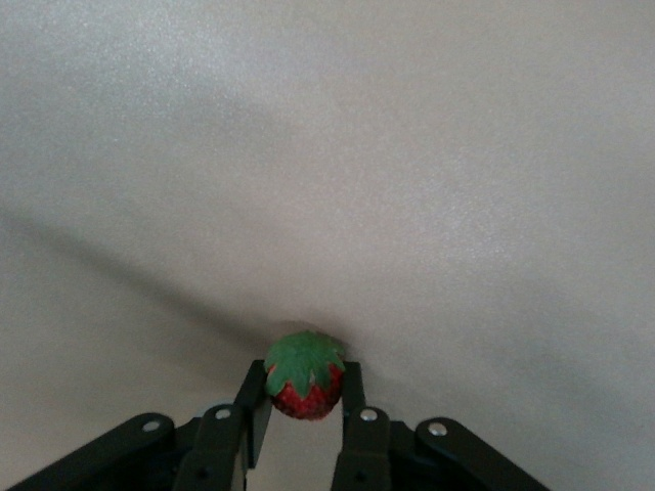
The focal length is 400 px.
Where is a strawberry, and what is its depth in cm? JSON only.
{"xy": [305, 374], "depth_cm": 13.7}
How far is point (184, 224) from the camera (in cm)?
14.6
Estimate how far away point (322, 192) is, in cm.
14.6
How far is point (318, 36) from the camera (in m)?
0.14
